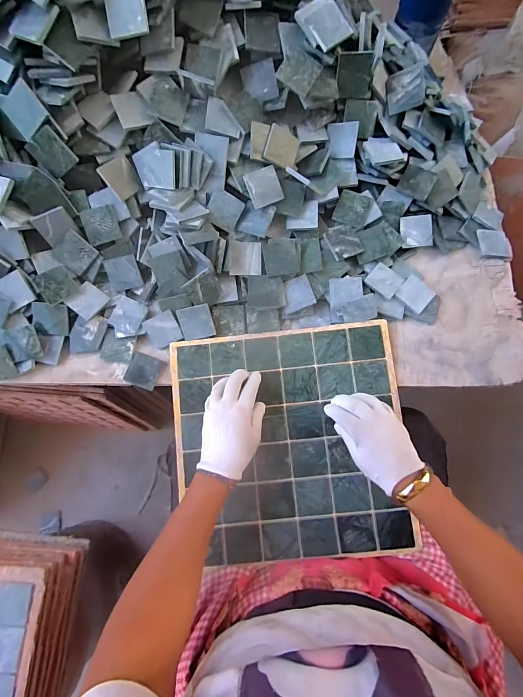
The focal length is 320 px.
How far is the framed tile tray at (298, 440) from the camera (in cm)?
47.4
